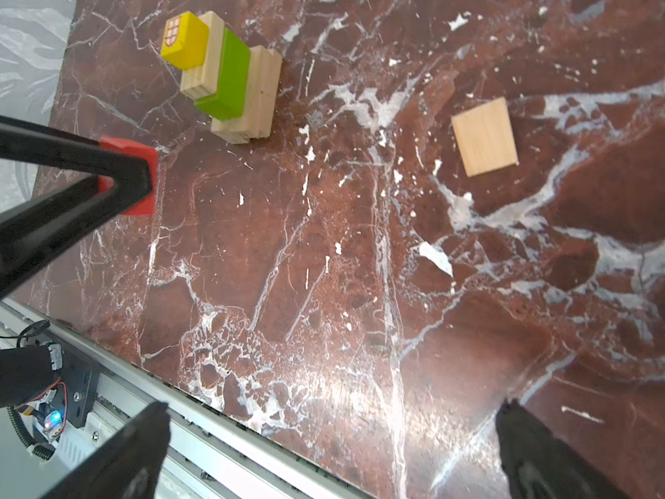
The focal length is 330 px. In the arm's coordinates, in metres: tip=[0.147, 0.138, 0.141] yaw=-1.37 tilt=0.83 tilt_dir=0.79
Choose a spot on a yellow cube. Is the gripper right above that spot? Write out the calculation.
Yellow cube: at (187, 30)
Going straight down, the gripper lands at: (438, 351)
Error right in the image ≈ -0.146 m
Error up in the image ≈ 0.215 m
Image right, in the arm's axes = (cos(yaw), sin(yaw)) = (cos(-1.37), sin(-1.37)) = (0.199, -0.980)
Image up, in the arm's axes = (-sin(yaw), cos(yaw)) = (0.980, 0.199)
Move = error right × image right + error up × image up = -0.146 × (0.199, -0.980) + 0.215 × (0.980, 0.199) = (0.182, 0.186) m
Goal = tip + move = (0.147, 0.138) + (0.182, 0.186) = (0.329, 0.324) m
Length of the move = √(0.182² + 0.186²) = 0.260 m
Lined up (within 0.02 m)? 0.260 ≥ 0.02, so no
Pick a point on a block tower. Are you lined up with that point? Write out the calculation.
Block tower: at (229, 73)
Going straight down, the gripper lands at: (438, 351)
Error right in the image ≈ -0.148 m
Error up in the image ≈ 0.208 m
Image right, in the arm's axes = (cos(yaw), sin(yaw)) = (cos(-1.37), sin(-1.37)) = (0.199, -0.980)
Image up, in the arm's axes = (-sin(yaw), cos(yaw)) = (0.980, 0.199)
Move = error right × image right + error up × image up = -0.148 × (0.199, -0.980) + 0.208 × (0.980, 0.199) = (0.174, 0.186) m
Goal = tip + move = (0.147, 0.138) + (0.174, 0.186) = (0.321, 0.324) m
Length of the move = √(0.174² + 0.186²) = 0.255 m
Lined up (within 0.02 m)? 0.255 ≥ 0.02, so no
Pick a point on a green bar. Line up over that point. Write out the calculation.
Green bar: at (222, 106)
Going straight down, the gripper lands at: (438, 351)
Error right in the image ≈ -0.156 m
Error up in the image ≈ 0.183 m
Image right, in the arm's axes = (cos(yaw), sin(yaw)) = (cos(-1.37), sin(-1.37)) = (0.199, -0.980)
Image up, in the arm's axes = (-sin(yaw), cos(yaw)) = (0.980, 0.199)
Move = error right × image right + error up × image up = -0.156 × (0.199, -0.980) + 0.183 × (0.980, 0.199) = (0.148, 0.189) m
Goal = tip + move = (0.147, 0.138) + (0.148, 0.189) = (0.295, 0.327) m
Length of the move = √(0.148² + 0.189²) = 0.240 m
Lined up before the move (within 0.02 m)? 0.240 ≥ 0.02, so no
